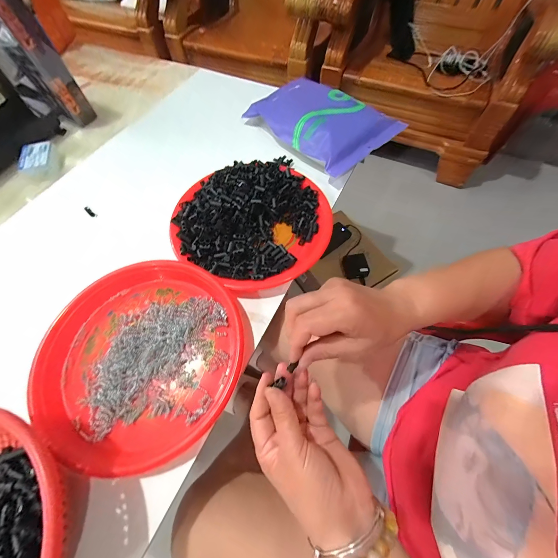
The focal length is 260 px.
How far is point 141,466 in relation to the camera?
274mm

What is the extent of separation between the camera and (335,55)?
1.01 meters

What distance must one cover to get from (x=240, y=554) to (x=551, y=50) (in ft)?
4.59

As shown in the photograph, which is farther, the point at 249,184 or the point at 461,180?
the point at 461,180

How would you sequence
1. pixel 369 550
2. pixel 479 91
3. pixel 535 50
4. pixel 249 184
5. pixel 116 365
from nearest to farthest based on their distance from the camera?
pixel 369 550 < pixel 116 365 < pixel 249 184 < pixel 535 50 < pixel 479 91

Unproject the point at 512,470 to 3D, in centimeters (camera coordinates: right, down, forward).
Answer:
(16.0, 13.1, 17.9)

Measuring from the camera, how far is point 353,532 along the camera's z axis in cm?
18.3

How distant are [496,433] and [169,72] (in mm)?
1067

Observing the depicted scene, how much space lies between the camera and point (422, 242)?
1.48 meters

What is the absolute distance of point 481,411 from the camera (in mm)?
210

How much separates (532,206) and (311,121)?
1404 mm

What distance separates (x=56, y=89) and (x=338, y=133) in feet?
2.04

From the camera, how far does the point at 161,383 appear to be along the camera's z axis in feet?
1.07

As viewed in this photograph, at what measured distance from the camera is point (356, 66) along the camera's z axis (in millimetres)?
1264

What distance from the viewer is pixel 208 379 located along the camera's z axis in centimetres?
33.1

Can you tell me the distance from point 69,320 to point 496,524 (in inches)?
18.59

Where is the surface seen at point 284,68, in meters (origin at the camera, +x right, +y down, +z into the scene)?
(0.023, -0.894, 1.106)

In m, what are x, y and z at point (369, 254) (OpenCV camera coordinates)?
(0.317, -0.086, 0.918)

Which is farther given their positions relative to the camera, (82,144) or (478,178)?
(478,178)

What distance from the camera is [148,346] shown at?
1.128ft

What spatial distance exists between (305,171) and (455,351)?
42.3cm

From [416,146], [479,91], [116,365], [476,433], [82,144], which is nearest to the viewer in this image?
[476,433]

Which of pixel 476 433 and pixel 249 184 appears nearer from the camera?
pixel 476 433
